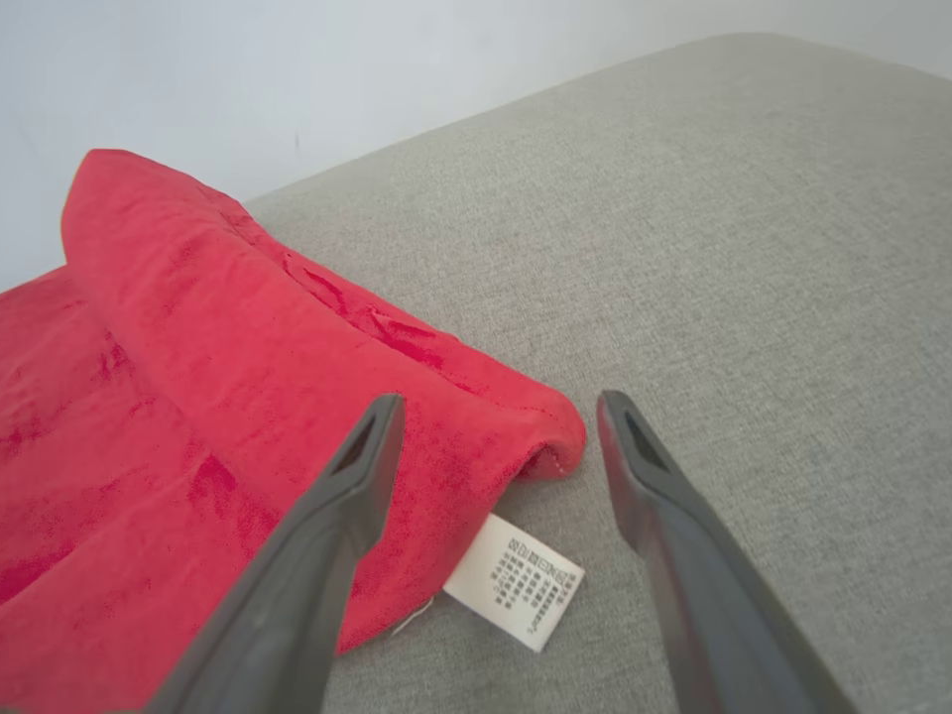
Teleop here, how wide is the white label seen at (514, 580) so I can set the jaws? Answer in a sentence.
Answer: A gripper closing on the white label seen at (514, 580) needs an opening of about 3.4 cm.
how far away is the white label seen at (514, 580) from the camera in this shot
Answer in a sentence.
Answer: The range from the camera to the white label seen at (514, 580) is 13.7 cm.
